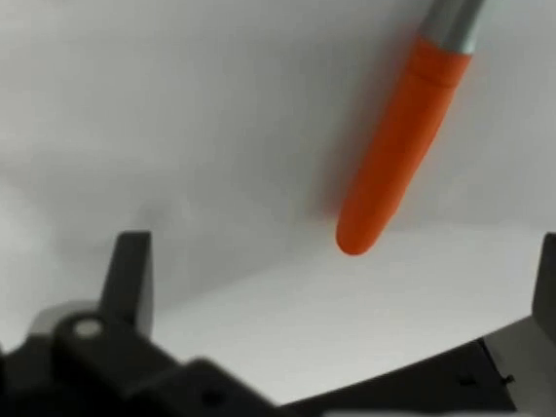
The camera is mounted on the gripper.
- Depth of pixel (478, 184) from the viewer? In m, please.
- The photo places pixel (478, 184) at a depth of 0.202 metres.
- How far away from the viewer does pixel (306, 210) sit? In m, please.
- The distance from the camera to pixel (306, 210) comes out to 0.199 metres.
- need distance pixel (388, 167) to pixel (458, 157)
In m, please.
- In the real scene, pixel (388, 167) and pixel (458, 157) are separated by 0.024 metres, point to point.
- Please estimate how far pixel (275, 197) lies from pixel (190, 46). In m, please.
- Pixel (190, 46) lies at a distance from pixel (275, 197) of about 0.051 metres.
- what is distance between pixel (478, 184) and pixel (306, 210)
In m, please.
- Pixel (478, 184) and pixel (306, 210) sit about 0.048 metres from each other.
- How far away does pixel (275, 197) sit from the point where this was shot? In m, please.
- Measured from the camera, pixel (275, 197) is 0.193 metres away.
- How far away from the viewer does pixel (513, 117) sit? In m, please.
- The distance from the camera to pixel (513, 117) comes out to 0.189 metres.
- Pixel (190, 46): more than 0.3 metres from the lens or not?
- no
